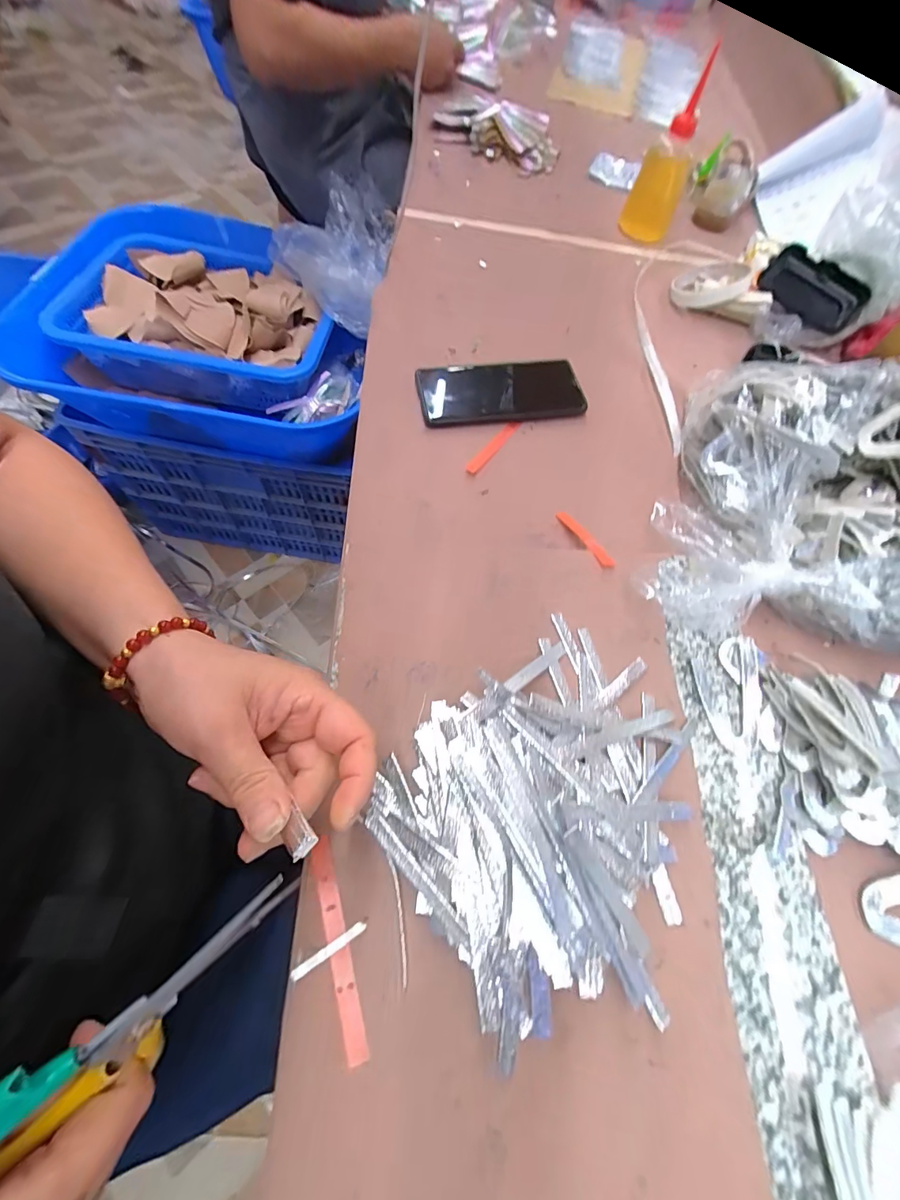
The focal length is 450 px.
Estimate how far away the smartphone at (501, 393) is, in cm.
44.6
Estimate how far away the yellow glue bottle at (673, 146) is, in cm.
52.6
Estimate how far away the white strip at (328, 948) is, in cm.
23.2
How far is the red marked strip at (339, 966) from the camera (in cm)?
23.3
